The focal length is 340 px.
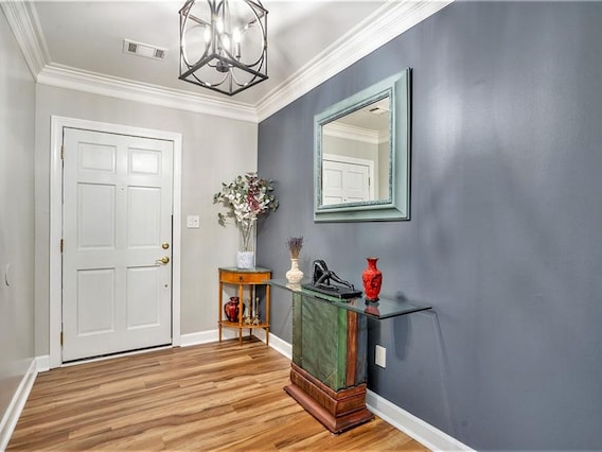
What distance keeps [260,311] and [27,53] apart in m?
2.93

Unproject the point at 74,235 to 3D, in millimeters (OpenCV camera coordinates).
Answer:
(-1969, 78, 2893)

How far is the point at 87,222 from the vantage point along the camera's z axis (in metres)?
2.95

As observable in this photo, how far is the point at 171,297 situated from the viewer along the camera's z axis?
3.31 meters

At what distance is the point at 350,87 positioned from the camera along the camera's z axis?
2426 mm

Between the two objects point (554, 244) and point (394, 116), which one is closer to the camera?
point (554, 244)

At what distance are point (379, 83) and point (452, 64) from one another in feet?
1.57

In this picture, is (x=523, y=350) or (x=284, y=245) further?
(x=284, y=245)

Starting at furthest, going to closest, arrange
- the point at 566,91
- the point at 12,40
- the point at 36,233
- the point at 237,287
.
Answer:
the point at 237,287
the point at 36,233
the point at 12,40
the point at 566,91

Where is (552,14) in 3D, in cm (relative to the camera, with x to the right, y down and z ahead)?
(102, -85, 137)

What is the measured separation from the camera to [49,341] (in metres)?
2.78

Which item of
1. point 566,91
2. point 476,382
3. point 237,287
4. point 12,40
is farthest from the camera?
point 237,287

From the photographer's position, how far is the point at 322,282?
7.29ft

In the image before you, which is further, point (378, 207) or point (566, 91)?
point (378, 207)

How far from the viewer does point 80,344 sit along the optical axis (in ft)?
9.53

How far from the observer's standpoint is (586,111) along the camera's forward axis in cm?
128

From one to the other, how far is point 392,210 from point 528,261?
78cm

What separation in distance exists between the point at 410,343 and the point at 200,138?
276 cm

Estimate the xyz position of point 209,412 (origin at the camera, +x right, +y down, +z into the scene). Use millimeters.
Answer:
(-590, 1196, 2153)

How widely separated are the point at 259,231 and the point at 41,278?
1.97 metres

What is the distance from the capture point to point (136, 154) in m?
3.15

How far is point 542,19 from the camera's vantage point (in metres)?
1.40

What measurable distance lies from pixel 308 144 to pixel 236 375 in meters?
1.99
